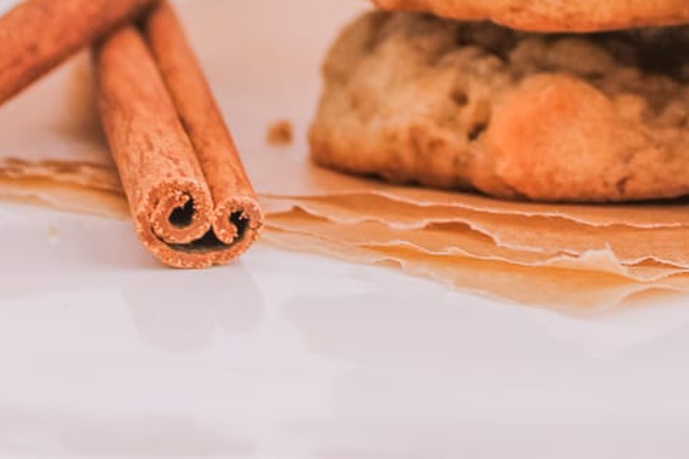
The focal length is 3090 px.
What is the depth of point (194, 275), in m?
0.33
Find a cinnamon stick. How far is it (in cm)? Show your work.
Pixel: (175, 145)
Opposite edges: (129, 26), (214, 264)
Apparent span = sqrt((214 - 129)**2 + (264 - 26)**2) = 253 px
True span ~ 2.9 cm
Depth = focal length * true span / apparent span = 3090 * 2.9 / 253 = 35.4 cm
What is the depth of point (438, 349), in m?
0.31
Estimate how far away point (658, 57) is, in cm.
39.0
